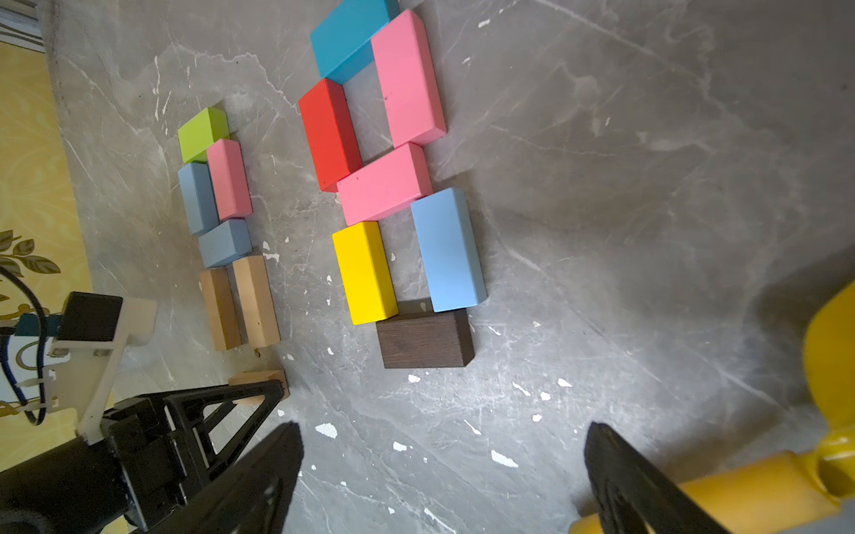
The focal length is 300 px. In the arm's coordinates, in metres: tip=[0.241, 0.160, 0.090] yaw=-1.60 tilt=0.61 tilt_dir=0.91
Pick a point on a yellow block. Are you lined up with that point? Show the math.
Yellow block: at (357, 243)
Spot straight below the gripper: (512, 350)
Gap right in the image ≈ -0.097 m
Gap up in the image ≈ 0.052 m
Image right, in the arm's axes = (cos(yaw), sin(yaw)) = (cos(-1.60), sin(-1.60)) = (-0.029, -1.000)
Image up, in the arm's axes = (-sin(yaw), cos(yaw)) = (1.000, -0.029)
Move = gap right * image right + gap up * image up = -0.097 * (-0.029, -1.000) + 0.052 * (1.000, -0.029) = (0.055, 0.095) m
Target = tip + move = (0.241, 0.160) + (0.055, 0.095) = (0.296, 0.255) m
Length of the move = sqrt(0.055^2 + 0.095^2) = 0.110 m
Lined up (within 0.02 m)? 0.110 >= 0.02, so no
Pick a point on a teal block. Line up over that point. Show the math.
Teal block: at (343, 36)
Spot straight below the gripper: (512, 350)
Gap right in the image ≈ -0.103 m
Gap up in the image ≈ 0.168 m
Image right, in the arm's axes = (cos(yaw), sin(yaw)) = (cos(-1.60), sin(-1.60)) = (-0.029, -1.000)
Image up, in the arm's axes = (-sin(yaw), cos(yaw)) = (1.000, -0.029)
Move = gap right * image right + gap up * image up = -0.103 * (-0.029, -1.000) + 0.168 * (1.000, -0.029) = (0.171, 0.098) m
Target = tip + move = (0.241, 0.160) + (0.171, 0.098) = (0.412, 0.258) m
Length of the move = sqrt(0.171^2 + 0.098^2) = 0.197 m
Lined up already (within 0.02 m)? 0.197 >= 0.02, so no
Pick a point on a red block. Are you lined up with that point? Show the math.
Red block: at (325, 112)
Spot straight below the gripper: (512, 350)
Gap right in the image ≈ -0.120 m
Gap up in the image ≈ 0.131 m
Image right, in the arm's axes = (cos(yaw), sin(yaw)) = (cos(-1.60), sin(-1.60)) = (-0.029, -1.000)
Image up, in the arm's axes = (-sin(yaw), cos(yaw)) = (1.000, -0.029)
Move = gap right * image right + gap up * image up = -0.120 * (-0.029, -1.000) + 0.131 * (1.000, -0.029) = (0.134, 0.116) m
Target = tip + move = (0.241, 0.160) + (0.134, 0.116) = (0.375, 0.276) m
Length of the move = sqrt(0.134^2 + 0.116^2) = 0.177 m
Lined up (within 0.02 m)? 0.177 >= 0.02, so no
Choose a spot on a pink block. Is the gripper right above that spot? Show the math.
Pink block: at (399, 43)
Spot straight below the gripper: (512, 350)
Gap right in the image ≈ -0.062 m
Gap up in the image ≈ 0.154 m
Image right, in the arm's axes = (cos(yaw), sin(yaw)) = (cos(-1.60), sin(-1.60)) = (-0.029, -1.000)
Image up, in the arm's axes = (-sin(yaw), cos(yaw)) = (1.000, -0.029)
Move = gap right * image right + gap up * image up = -0.062 * (-0.029, -1.000) + 0.154 * (1.000, -0.029) = (0.156, 0.058) m
Target = tip + move = (0.241, 0.160) + (0.156, 0.058) = (0.397, 0.218) m
Length of the move = sqrt(0.156^2 + 0.058^2) = 0.166 m
Lined up (within 0.02 m)? 0.166 >= 0.02, so no
